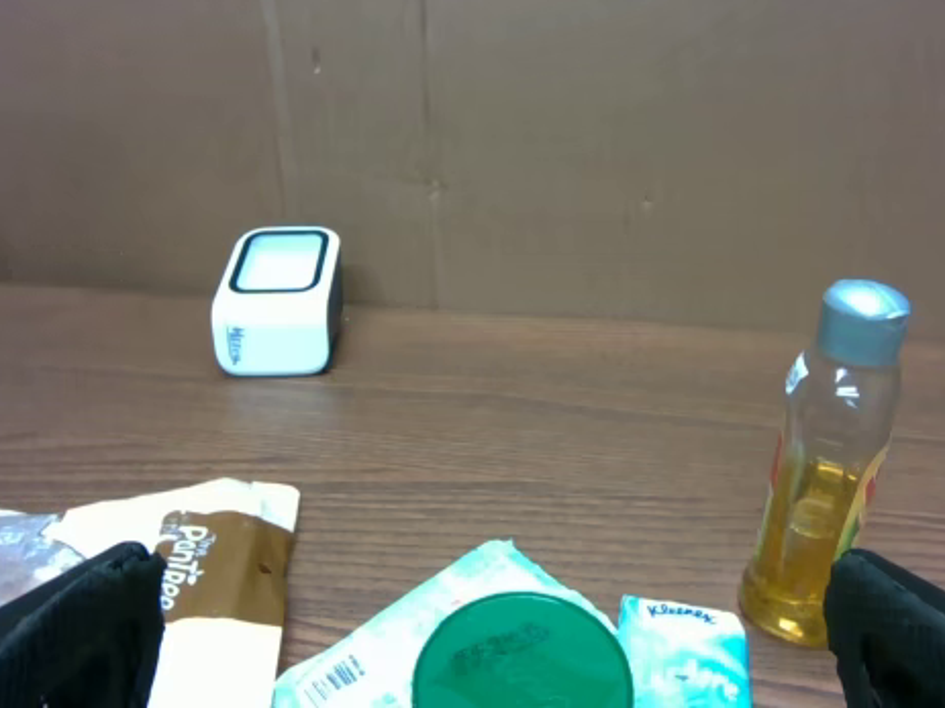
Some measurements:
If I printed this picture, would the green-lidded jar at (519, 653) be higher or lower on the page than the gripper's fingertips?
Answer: In the picture, the green-lidded jar at (519, 653) appears lower than the gripper's fingertips.
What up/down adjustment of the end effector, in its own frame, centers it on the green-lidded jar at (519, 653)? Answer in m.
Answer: The up/down offset of the green-lidded jar at (519, 653) from the tool axis, in the gripper's own frame, is 0.090 metres down.
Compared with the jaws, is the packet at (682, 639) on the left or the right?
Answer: With the gripper as reference, the packet at (682, 639) sits to the right.
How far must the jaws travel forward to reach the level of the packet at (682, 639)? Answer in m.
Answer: The packet at (682, 639) lies ahead of the gripper tips, along the gripper axis, by 0.123 metres.
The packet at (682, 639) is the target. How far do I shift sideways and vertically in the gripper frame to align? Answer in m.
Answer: In gripper coordinates, pointing the fingers straight at the packet at (682, 639) calls for a shift of 0.070 metres right and 0.154 metres down.
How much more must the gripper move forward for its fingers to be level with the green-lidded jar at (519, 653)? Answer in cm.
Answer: Only counting the approach direction, the green-lidded jar at (519, 653) is forward of the fingertip plane by 6.3 centimetres.
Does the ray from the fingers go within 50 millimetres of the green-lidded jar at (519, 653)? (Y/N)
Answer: N
